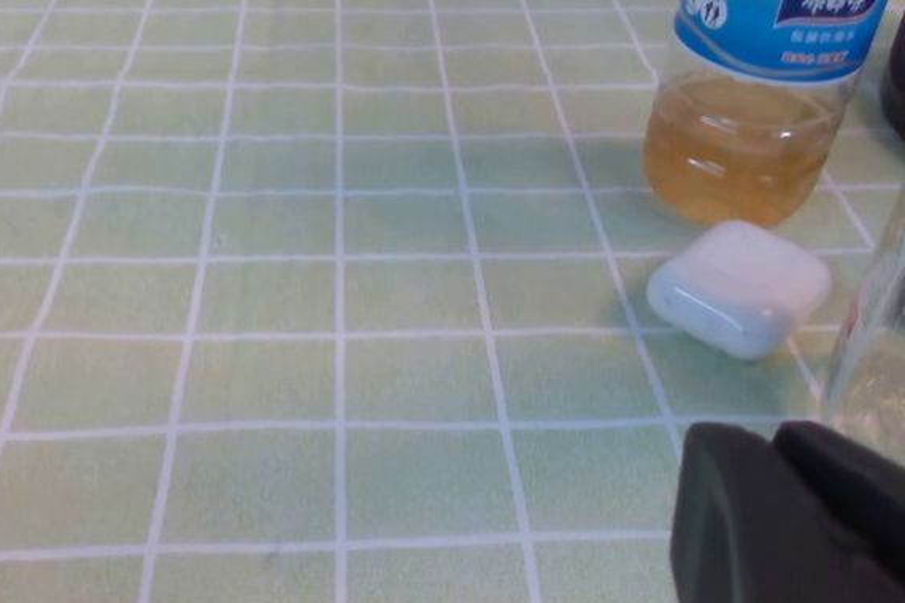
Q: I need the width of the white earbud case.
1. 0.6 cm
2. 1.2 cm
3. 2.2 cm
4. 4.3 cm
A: 4
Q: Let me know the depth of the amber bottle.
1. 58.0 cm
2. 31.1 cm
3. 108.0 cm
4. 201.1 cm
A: 2
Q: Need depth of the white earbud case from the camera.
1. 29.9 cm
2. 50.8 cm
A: 1
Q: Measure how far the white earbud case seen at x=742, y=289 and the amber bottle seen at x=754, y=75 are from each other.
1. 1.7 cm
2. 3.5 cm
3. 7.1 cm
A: 3
